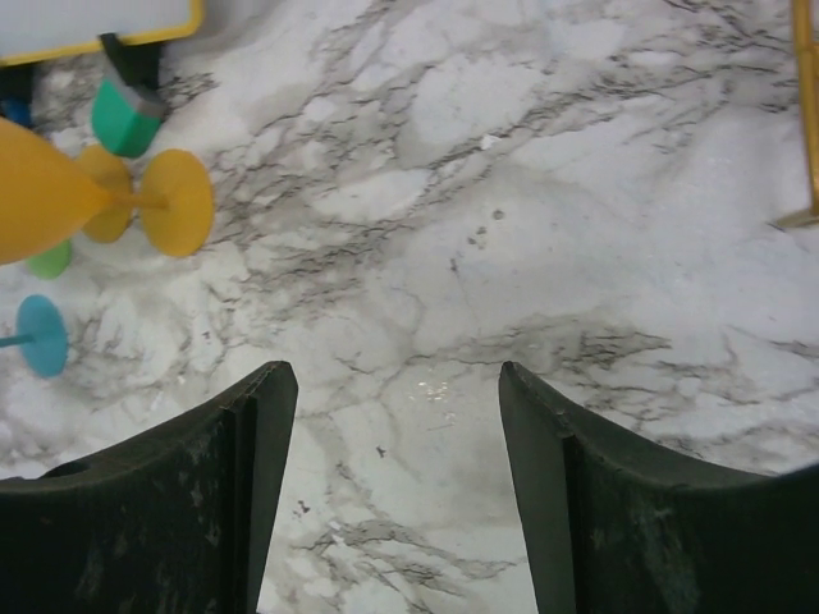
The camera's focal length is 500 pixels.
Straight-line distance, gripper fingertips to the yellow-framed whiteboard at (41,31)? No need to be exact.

37 centimetres

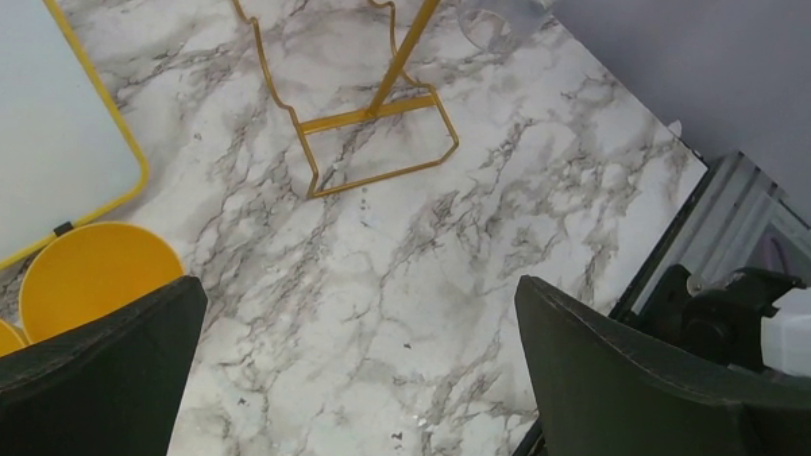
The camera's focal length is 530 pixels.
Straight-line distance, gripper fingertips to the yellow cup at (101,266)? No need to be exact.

24 centimetres

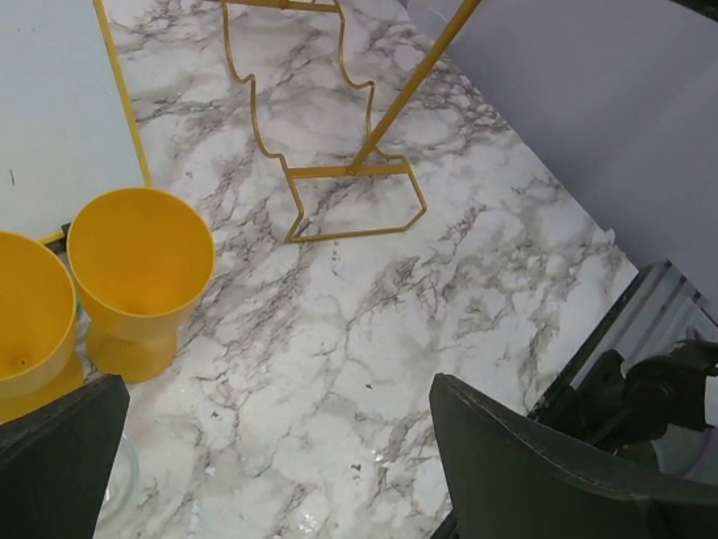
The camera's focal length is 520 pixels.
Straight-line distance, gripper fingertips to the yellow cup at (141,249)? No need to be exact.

24 centimetres

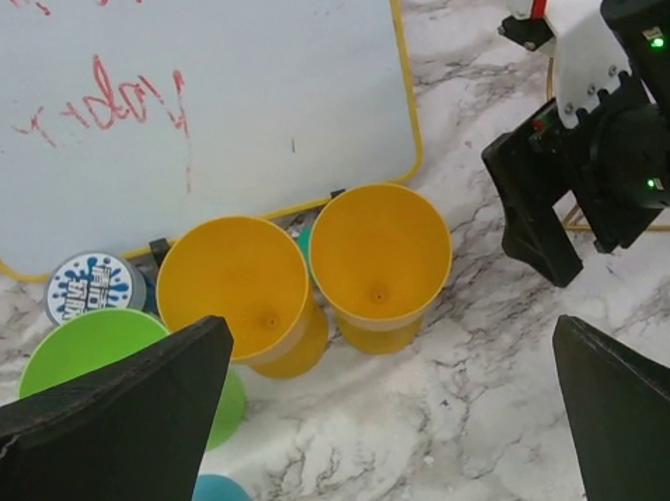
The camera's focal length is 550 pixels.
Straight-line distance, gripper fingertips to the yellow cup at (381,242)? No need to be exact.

24 centimetres

